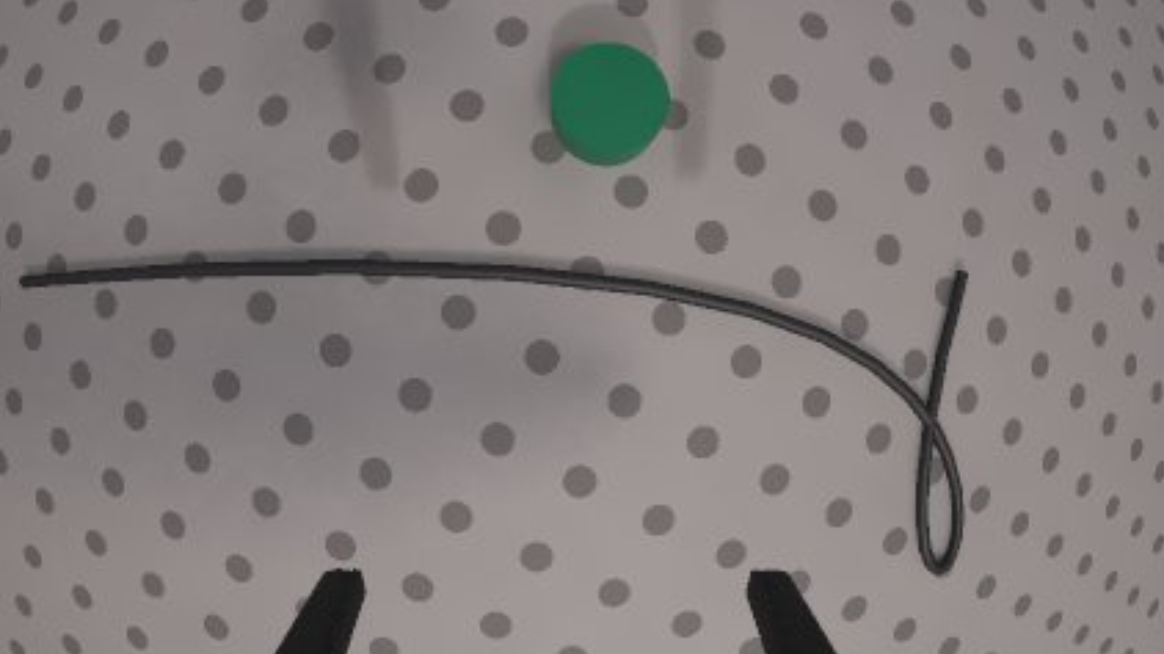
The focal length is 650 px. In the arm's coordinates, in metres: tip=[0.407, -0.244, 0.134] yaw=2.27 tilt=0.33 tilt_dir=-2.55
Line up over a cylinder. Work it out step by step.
Cylinder: at (608, 103)
Spot straight below the gripper: (545, 473)
Gap right in the picture ≈ 0.019 m
Gap up in the picture ≈ 0.121 m
Picture right, in the arm's axes = (cos(yaw), sin(yaw)) = (cos(2.27), sin(2.27)) = (-0.644, 0.765)
Picture up, in the arm's axes = (-sin(yaw), cos(yaw)) = (-0.765, -0.644)
Move = gap right × picture right + gap up × picture up = 0.019 × (-0.644, 0.765) + 0.121 × (-0.765, -0.644) = (-0.105, -0.063) m
New position = tip + move = (0.407, -0.244) + (-0.105, -0.063) = (0.302, -0.307) m
Distance to move = √((-0.105)² + (-0.063)²) = 0.122 m
Lined up to begin with (within 0.02 m)? 0.122 ≥ 0.02, so no
